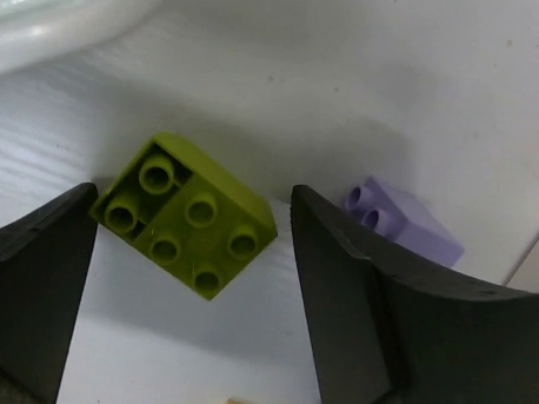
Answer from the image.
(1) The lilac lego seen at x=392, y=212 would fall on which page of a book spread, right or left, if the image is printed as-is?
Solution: right
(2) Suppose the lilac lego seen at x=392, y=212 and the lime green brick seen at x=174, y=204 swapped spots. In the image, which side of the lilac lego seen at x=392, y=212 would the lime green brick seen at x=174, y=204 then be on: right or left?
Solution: right
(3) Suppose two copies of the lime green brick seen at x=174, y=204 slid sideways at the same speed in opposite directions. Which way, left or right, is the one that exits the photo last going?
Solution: right
